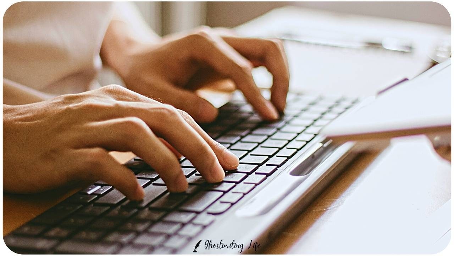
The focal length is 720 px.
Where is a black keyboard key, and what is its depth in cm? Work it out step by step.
Position in the image: (86, 248)
Endpoints: (56, 248), (118, 248)
Size in the image = 118 - 56 = 62 px
Real size ≈ 3.6 cm
Distance from the camera = focal length × real size / size in the image = 720 × 3.6 / 62 = 41.8 cm
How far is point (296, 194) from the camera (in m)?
0.473
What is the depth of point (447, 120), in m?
0.578
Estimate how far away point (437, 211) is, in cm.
49.6
